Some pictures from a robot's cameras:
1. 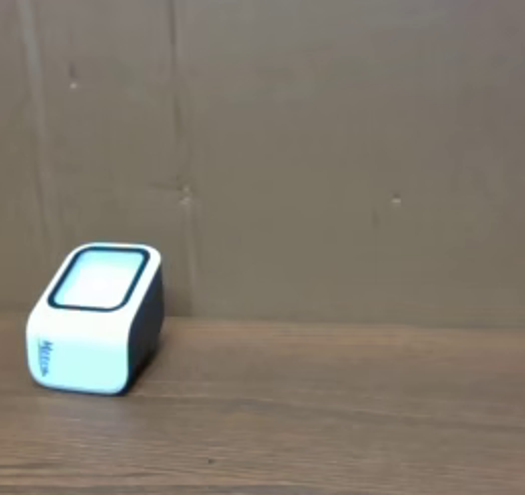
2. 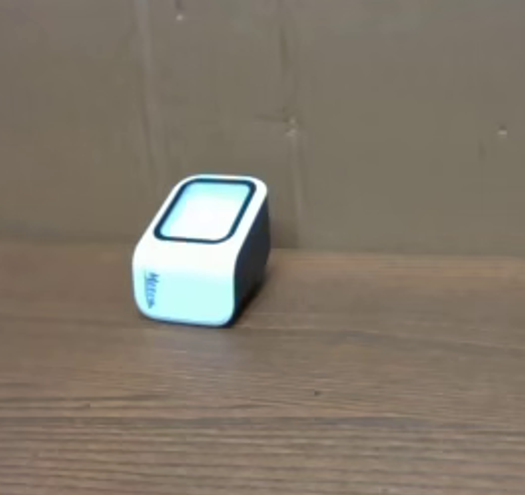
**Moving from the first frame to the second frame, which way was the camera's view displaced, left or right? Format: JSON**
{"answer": "left"}

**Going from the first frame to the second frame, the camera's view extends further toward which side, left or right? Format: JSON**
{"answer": "left"}

